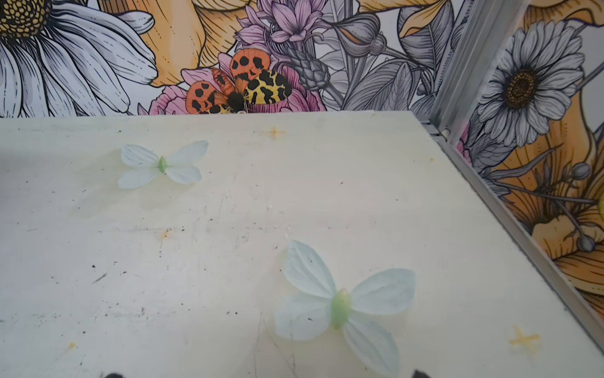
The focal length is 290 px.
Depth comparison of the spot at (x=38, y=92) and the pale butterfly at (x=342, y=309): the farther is the spot at (x=38, y=92).
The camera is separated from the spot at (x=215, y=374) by 0.162 meters.
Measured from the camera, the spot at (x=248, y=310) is 0.195 meters away.
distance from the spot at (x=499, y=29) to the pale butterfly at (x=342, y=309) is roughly 0.369 meters
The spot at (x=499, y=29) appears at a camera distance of 0.391 meters.
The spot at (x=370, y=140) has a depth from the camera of 0.376 meters.
